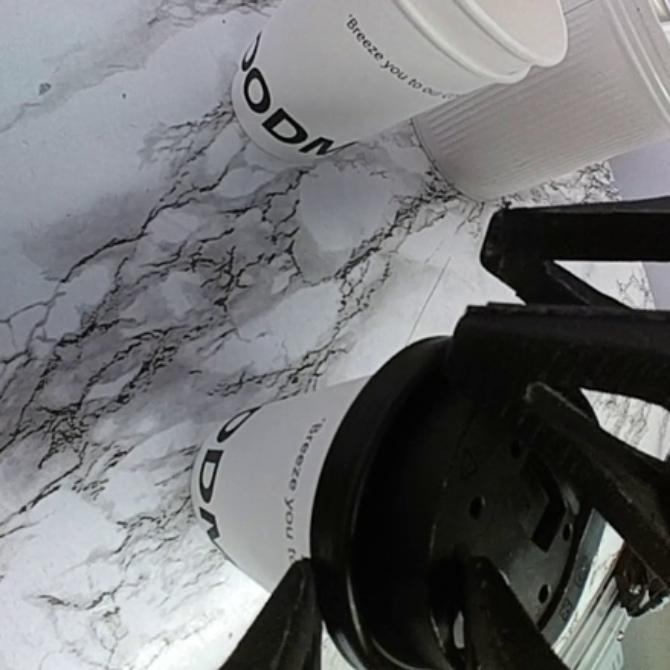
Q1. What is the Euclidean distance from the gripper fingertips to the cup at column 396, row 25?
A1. 14.5 cm

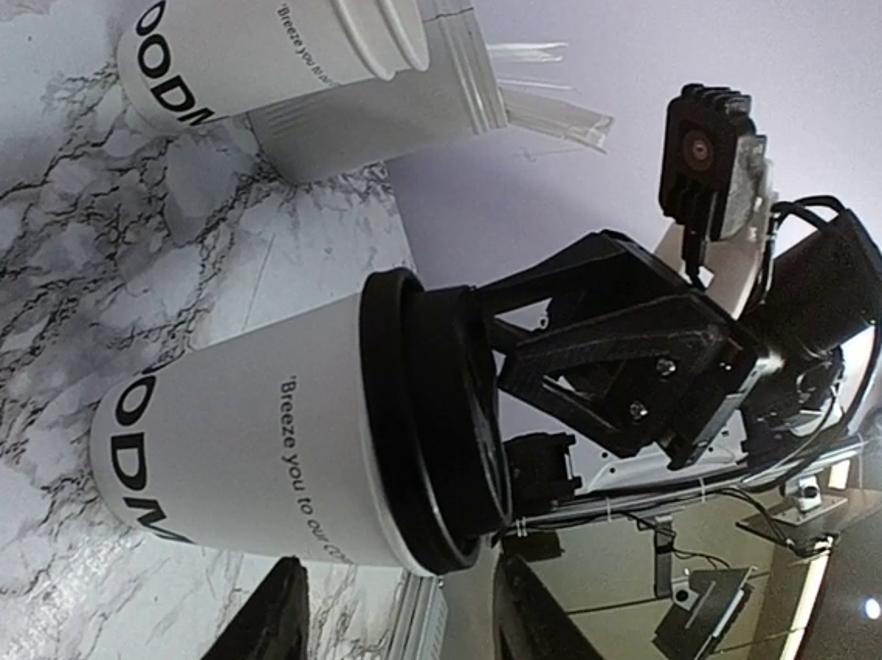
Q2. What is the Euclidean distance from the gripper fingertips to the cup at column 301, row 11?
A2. 18.1 cm

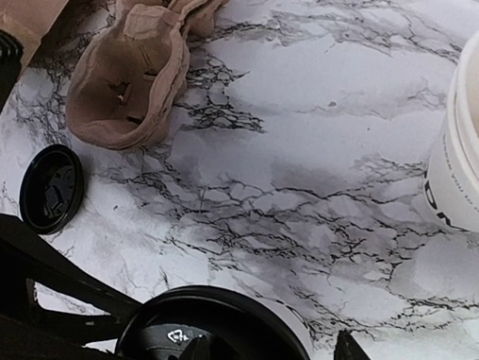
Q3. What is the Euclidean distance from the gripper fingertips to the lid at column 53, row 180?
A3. 30.3 cm

